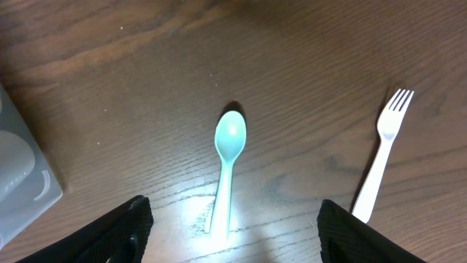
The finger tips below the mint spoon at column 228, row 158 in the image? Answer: Yes.
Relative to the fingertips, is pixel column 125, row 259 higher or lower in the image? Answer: Lower.
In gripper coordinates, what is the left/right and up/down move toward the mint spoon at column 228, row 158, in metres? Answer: 0.004 m to the left / 0.060 m down.
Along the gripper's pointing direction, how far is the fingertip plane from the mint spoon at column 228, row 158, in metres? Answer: About 0.145 m.
